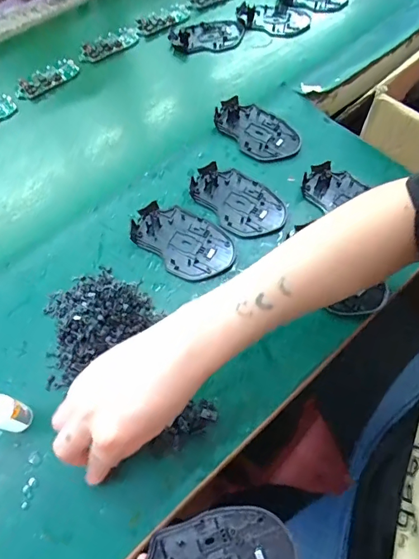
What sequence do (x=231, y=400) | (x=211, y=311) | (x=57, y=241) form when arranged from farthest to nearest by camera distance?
1. (x=57, y=241)
2. (x=231, y=400)
3. (x=211, y=311)

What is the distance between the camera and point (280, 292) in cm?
29.8

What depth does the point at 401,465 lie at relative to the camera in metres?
0.46

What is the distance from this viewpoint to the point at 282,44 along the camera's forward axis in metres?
0.62

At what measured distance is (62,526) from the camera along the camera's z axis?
0.32 m

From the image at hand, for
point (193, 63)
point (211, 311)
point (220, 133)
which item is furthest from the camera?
point (193, 63)

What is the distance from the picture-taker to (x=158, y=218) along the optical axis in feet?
1.48

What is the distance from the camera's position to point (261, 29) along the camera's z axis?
0.63m

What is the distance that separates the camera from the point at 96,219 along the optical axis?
1.506 ft

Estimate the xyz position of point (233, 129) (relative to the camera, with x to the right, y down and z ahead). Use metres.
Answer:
(0.031, -0.192, 0.512)

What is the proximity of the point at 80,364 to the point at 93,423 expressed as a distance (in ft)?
0.36

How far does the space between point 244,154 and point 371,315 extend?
0.809ft

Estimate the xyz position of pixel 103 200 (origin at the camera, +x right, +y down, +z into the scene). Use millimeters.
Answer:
(-124, -92, 469)

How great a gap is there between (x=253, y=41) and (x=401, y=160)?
306 millimetres

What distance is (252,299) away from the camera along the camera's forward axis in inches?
11.65

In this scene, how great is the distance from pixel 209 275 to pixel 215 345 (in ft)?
0.46

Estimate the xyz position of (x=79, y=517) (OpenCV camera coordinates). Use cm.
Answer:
(-10.5, 19.2, 32.3)

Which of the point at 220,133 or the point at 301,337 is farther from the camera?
the point at 220,133

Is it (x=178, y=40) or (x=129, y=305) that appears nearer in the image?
(x=129, y=305)

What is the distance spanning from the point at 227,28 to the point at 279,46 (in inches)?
3.42

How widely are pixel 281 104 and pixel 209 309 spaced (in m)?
0.39

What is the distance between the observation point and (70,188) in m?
0.48

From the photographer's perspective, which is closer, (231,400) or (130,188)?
(231,400)
